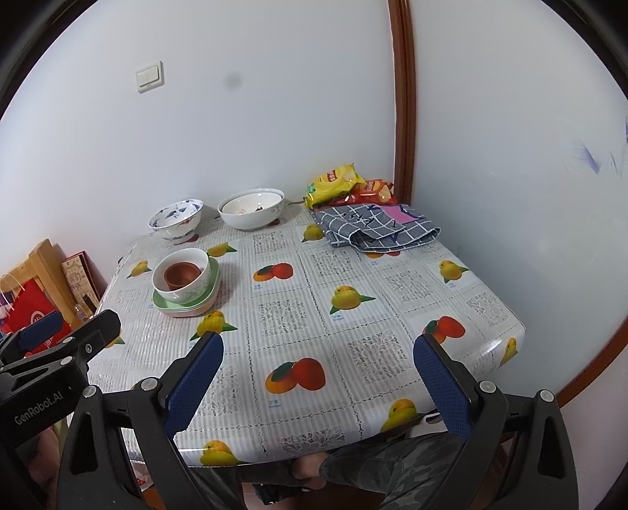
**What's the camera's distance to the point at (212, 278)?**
Estimated at 42.9 centimetres.

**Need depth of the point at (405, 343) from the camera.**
The point at (405, 343) sits about 34.8 centimetres away.

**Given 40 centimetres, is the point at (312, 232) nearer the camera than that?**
No

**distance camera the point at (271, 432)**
About 24.7 centimetres.

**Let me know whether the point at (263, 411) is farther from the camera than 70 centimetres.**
No

